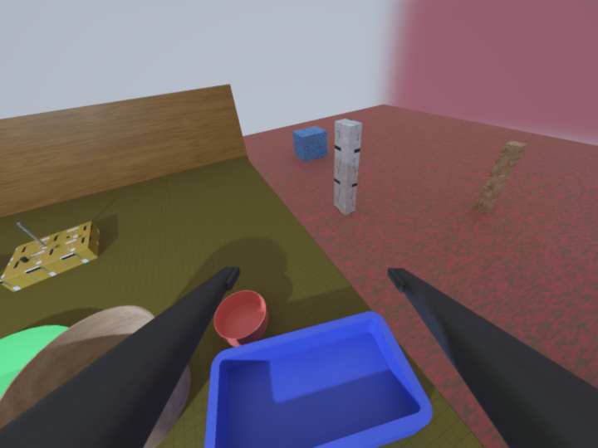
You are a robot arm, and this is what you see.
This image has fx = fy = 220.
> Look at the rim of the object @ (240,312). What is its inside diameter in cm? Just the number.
7
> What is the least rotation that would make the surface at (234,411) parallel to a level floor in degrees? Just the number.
0
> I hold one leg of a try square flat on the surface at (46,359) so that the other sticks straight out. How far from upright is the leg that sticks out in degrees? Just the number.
87
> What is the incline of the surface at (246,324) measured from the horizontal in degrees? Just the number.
0
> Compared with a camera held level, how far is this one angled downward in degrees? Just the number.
39
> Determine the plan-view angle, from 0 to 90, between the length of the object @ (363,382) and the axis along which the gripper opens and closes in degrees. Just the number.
14
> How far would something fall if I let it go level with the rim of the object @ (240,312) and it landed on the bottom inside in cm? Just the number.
3
